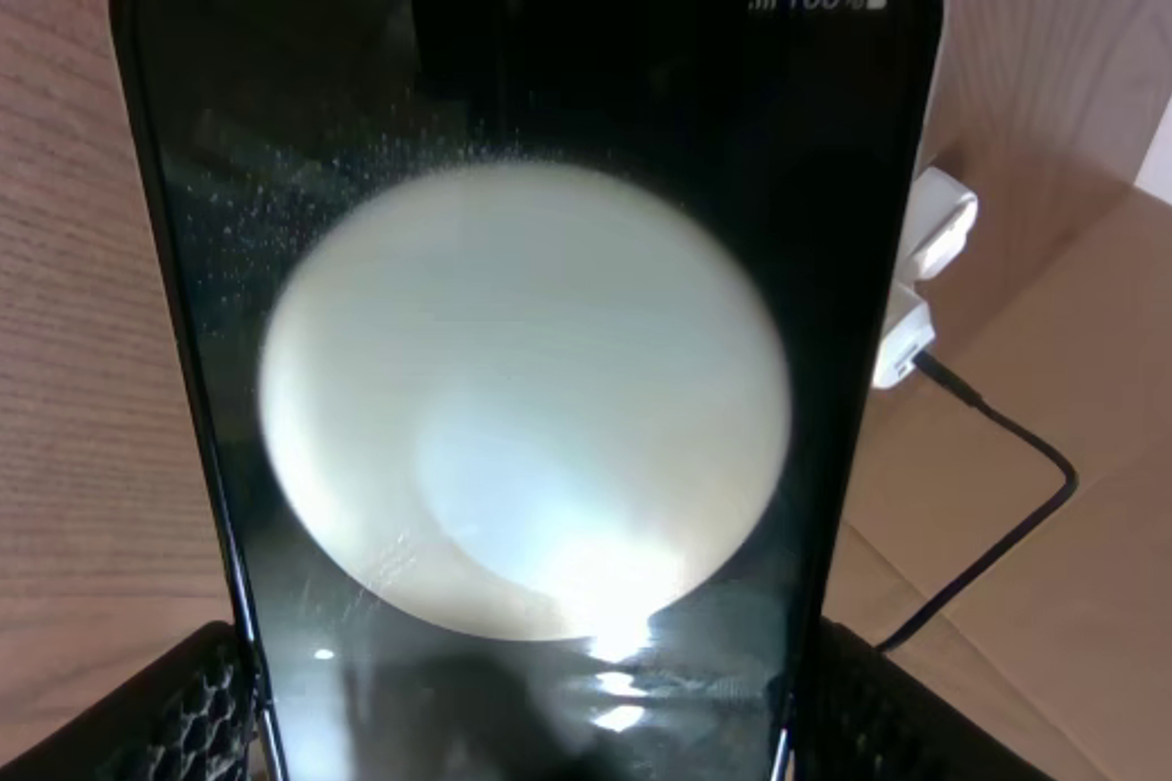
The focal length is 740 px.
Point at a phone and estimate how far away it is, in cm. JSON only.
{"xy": [743, 103], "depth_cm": 6.4}
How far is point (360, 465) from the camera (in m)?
0.080
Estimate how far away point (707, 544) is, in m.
0.083
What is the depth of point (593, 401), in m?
0.076
